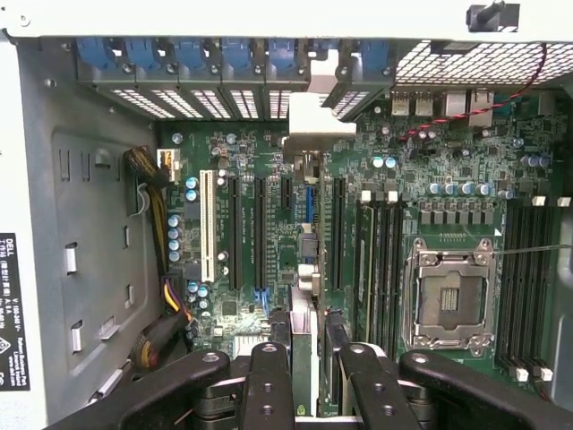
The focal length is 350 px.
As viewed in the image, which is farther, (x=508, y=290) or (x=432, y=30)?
(x=508, y=290)

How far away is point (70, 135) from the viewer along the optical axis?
0.526 feet

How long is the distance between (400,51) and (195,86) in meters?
0.101

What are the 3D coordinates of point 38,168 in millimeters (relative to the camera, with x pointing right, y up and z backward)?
(-98, 20, -139)

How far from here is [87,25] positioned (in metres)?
0.121

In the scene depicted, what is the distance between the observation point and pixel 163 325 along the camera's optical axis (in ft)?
0.737

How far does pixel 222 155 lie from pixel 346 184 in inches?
3.95

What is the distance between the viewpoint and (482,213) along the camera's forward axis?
28.1 cm

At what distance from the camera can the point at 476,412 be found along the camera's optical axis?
0.302 feet

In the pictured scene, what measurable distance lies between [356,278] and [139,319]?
6.55 inches

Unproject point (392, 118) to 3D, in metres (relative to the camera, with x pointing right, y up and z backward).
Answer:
(0.083, 0.078, -0.272)

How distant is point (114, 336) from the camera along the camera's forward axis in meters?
0.204

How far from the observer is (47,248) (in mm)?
145

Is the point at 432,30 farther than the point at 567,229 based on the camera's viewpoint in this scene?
No

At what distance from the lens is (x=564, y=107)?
0.277 metres

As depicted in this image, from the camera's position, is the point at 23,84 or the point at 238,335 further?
the point at 238,335

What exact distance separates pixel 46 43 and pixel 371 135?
0.213 metres

